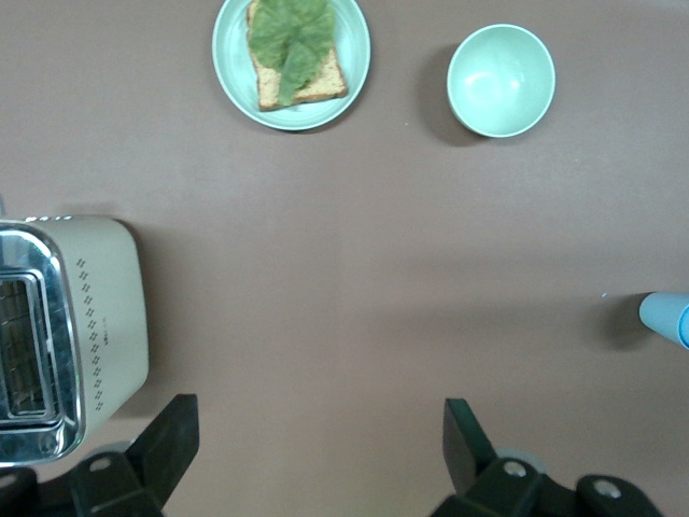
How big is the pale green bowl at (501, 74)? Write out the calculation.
Physical size ≈ 13.4 cm
Edges: (501, 24), (501, 137)
Apparent size = 137 − 24 = 113 px
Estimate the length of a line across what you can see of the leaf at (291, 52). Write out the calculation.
Physical size ≈ 9.5 cm
Edges: (252, 52), (327, 52)
Apparent size = 327 − 252 = 75 px
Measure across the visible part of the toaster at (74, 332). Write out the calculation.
Physical size ≈ 25.6 cm
Edges: (74, 217), (74, 449)
Apparent size = 449 − 217 = 232 px
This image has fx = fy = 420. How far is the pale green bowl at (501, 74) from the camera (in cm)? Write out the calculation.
Depth = focal length × physical size / apparent size = 420 × 13.4 / 113 = 49.8 cm
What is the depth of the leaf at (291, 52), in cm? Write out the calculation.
Depth = focal length × physical size / apparent size = 420 × 9.5 / 75 = 53.2 cm
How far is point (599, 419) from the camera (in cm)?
63.7
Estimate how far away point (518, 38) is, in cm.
51.6
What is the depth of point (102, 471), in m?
0.104
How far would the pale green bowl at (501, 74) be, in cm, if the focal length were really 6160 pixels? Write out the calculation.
Depth = focal length × physical size / apparent size = 6160 × 13.4 / 113 = 730.5 cm
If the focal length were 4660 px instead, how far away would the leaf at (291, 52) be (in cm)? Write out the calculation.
Depth = focal length × physical size / apparent size = 4660 × 9.5 / 75 = 590.3 cm
